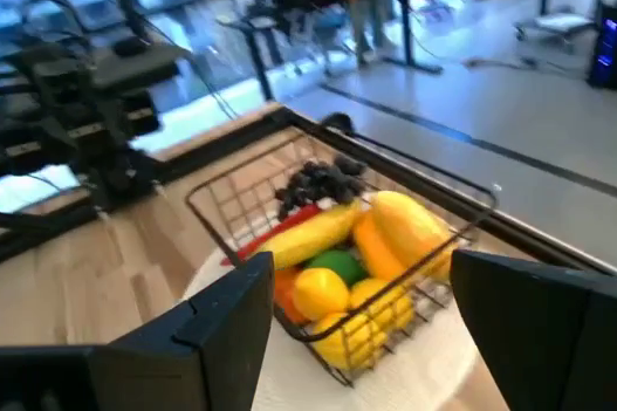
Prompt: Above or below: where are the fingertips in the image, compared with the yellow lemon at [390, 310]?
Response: above

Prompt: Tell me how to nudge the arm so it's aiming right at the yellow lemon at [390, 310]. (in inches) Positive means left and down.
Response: [-1.9, 6.8]

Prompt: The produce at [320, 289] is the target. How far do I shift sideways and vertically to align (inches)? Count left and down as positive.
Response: [0.8, 6.0]

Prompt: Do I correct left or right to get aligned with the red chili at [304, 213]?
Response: left

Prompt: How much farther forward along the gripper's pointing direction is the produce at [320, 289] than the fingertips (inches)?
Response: 8.5

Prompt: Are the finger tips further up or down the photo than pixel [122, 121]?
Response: down

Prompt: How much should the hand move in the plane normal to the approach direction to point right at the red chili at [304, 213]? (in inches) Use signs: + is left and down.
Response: [1.7, 5.0]

